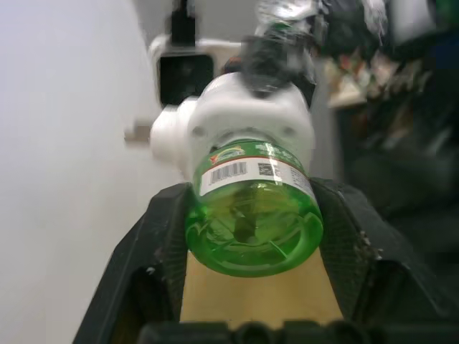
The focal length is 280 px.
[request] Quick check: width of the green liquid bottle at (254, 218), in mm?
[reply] 38 mm.
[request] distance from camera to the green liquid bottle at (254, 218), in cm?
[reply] 8.5 cm.
